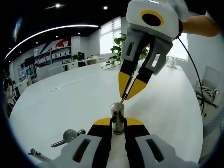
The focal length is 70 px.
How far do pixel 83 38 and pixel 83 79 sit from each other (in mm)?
5412

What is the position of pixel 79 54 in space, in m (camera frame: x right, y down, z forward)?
(-1.783, -1.476, 2.986)

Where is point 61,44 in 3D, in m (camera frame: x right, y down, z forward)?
(-3.605, -2.698, 3.285)

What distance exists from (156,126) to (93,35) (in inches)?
208.23

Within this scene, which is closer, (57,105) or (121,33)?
(57,105)

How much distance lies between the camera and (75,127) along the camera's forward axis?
12.5cm

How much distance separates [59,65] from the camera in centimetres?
73.7

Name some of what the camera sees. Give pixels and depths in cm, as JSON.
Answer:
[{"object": "upright metal pin", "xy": [117, 115], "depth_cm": 10.0}]

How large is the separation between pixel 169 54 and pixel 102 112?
2.284 m

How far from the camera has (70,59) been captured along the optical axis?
3.949m

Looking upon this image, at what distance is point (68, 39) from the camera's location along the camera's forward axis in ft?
11.322

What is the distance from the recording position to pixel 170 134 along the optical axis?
0.096 m

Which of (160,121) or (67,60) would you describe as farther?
(67,60)

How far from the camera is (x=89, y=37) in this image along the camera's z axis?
4.179 meters

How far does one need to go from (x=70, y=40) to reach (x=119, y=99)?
5.515 meters

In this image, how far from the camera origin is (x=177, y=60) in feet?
4.706

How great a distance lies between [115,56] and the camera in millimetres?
648

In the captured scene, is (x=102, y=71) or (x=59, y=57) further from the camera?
(x=59, y=57)
